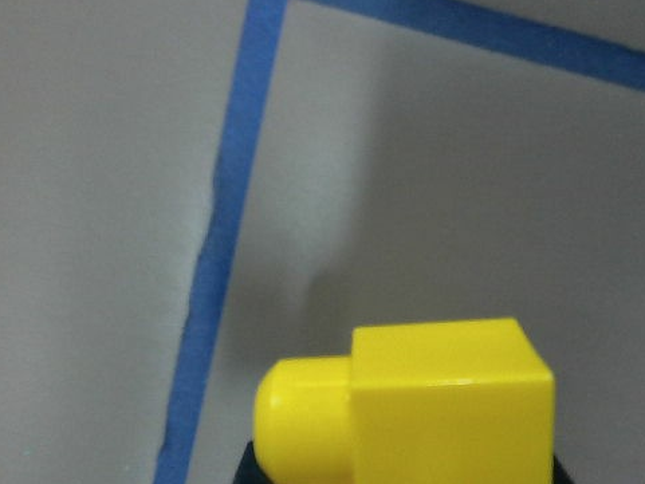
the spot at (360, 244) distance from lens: 18 centimeters
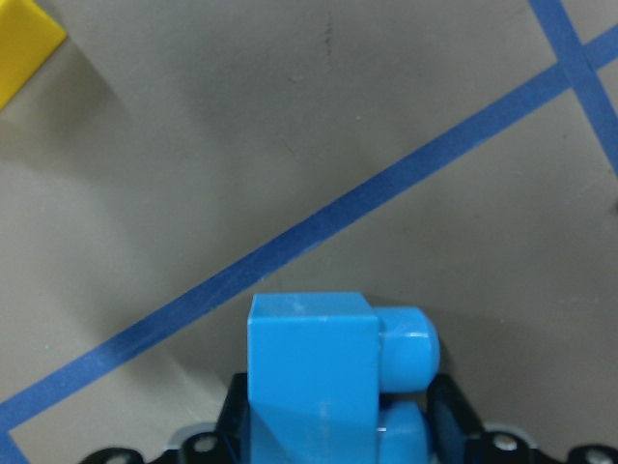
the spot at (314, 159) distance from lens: 15 centimeters
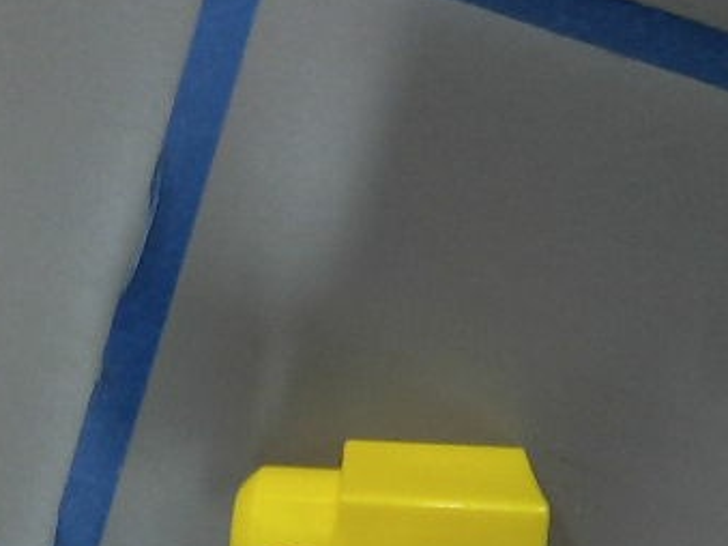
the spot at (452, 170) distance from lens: 19 centimeters
